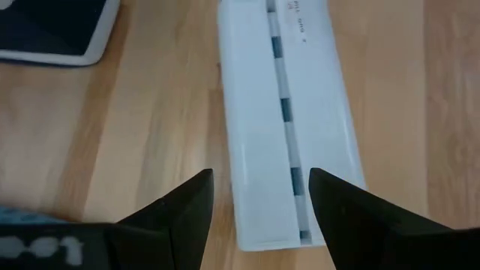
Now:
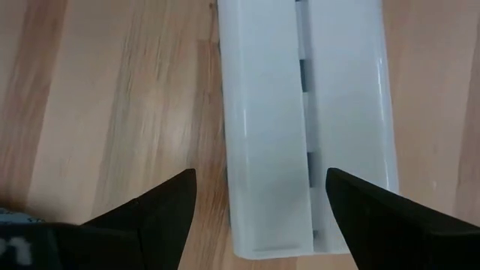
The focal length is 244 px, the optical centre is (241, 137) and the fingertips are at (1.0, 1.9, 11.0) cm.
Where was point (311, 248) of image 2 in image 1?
[299, 243]
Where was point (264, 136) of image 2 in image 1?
[257, 155]
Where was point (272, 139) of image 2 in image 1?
[263, 158]
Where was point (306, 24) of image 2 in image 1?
[283, 74]
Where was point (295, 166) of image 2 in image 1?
[281, 178]
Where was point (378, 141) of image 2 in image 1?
[345, 156]
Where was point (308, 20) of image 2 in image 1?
[285, 71]
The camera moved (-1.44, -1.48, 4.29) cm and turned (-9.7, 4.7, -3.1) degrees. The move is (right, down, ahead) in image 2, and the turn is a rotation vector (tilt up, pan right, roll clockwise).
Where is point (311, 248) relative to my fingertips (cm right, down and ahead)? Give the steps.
In image 1: (299, 243)
Lens distortion: small
Corrected for the turn = (299, 243) rotated by (9.7, -4.7, 3.1) degrees = (271, 198)
Shift in y = 198 − 248 = -50 px
Pixels from centre = 198 − 137 = 61 px
Depth = (focal length × move down − pixels from centre × move ahead) / shift = (244 × (-1.48) − 61 × 4.29) / (-50) = (-361.12 − 261.69) / (-50) = -622.81 / (-50) = 12.5 cm
Right of the camera = (x − centre x) × depth / focal length = (311 − 241) × 12.5 / 244 = 3.6 cm
Down from the camera = (y − centre y) × depth / focal length = (248 − 137) × 12.5 / 244 = 5.7 cm
Offset = (right, down, depth) − fingertips = (3.6, 5.7, 12.5) − (1.0, 1.9, 11.0) = (2.6, 3.8, 1.5) cm
Between the fingers? no
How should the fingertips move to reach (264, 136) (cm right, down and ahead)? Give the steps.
In image 1: (257, 155)
Lens distortion: small
Corrected for the turn = (257, 155) rotated by (9.7, -4.7, 3.1) degrees = (237, 114)
Shift in x = 237 − 264 = -27 px
Pixels from centre = 237 − 241 = -4 px
Depth = (focal length × move right − pixels from centre × move ahead) / shift = (244 × (-1.44) − (-4) × 4.29) / (-27) = (-351.36 − (-17.16)) / (-27) = -334.2 / (-27) = 12.4 cm
Right of the camera = (x − centre x) × depth / focal length = (264 − 241) × 12.4 / 244 = 1.2 cm
Down from the camera = (y − centre y) × depth / focal length = (136 − 137) × 12.4 / 244 = -0.1 cm
Offset = (right, down, depth) − fingertips = (1.2, -0.1, 12.4) − (1.0, 1.9, 11.0) = (0.2, -2.0, 1.4) cm
Between the fingers? no
